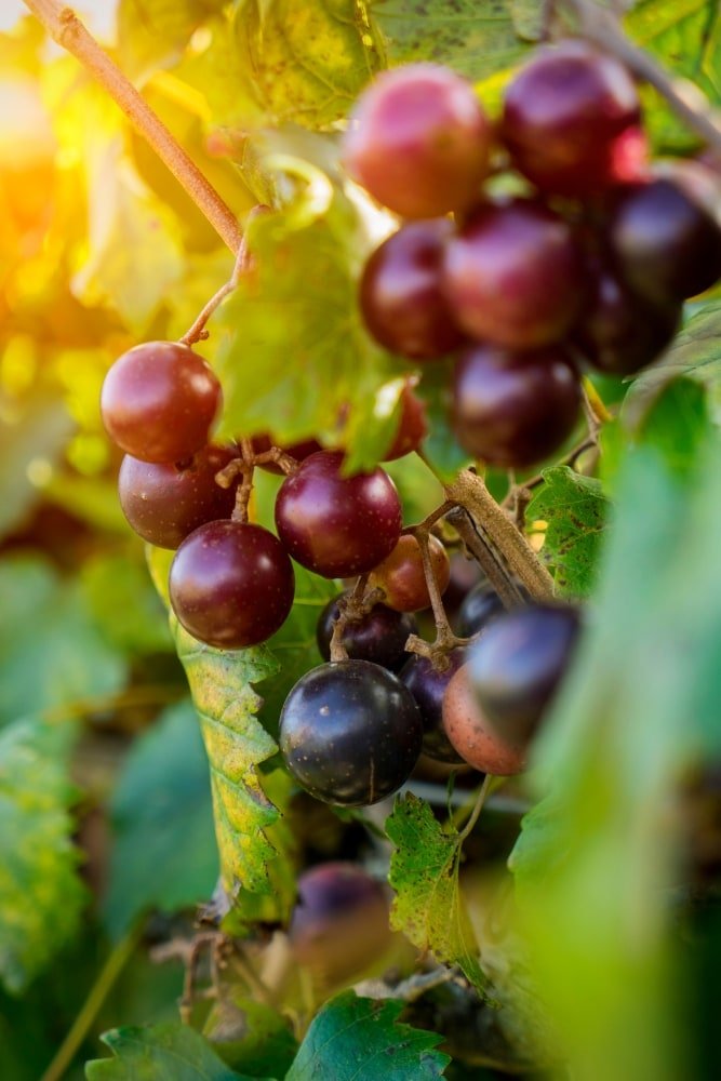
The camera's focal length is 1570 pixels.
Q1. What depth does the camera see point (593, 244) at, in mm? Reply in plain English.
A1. Point (593, 244) sits about 258 mm away.

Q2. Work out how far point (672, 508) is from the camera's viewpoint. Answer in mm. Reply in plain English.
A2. It's 236 mm away.

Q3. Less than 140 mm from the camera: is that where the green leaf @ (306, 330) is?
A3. no

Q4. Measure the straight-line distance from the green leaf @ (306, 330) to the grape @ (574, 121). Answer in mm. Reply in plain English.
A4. Just about 61 mm.

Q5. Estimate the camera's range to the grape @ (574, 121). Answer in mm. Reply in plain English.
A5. I'd estimate 247 mm.

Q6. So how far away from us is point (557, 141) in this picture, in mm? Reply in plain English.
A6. Roughly 249 mm.

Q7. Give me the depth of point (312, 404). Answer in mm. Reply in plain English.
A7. 280 mm.

